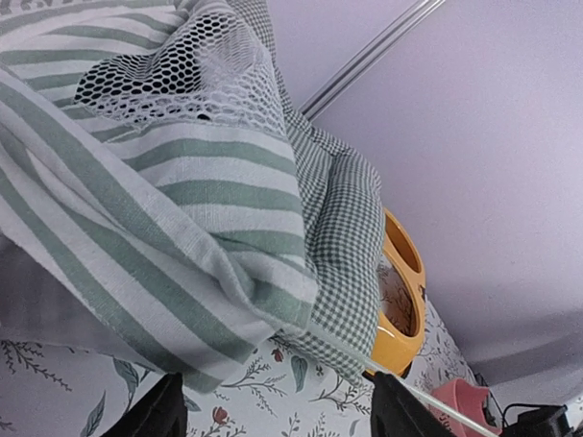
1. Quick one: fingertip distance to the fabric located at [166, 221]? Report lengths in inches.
2.5 inches
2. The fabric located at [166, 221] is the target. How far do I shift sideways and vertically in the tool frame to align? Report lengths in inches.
left 1.3 inches; up 1.9 inches
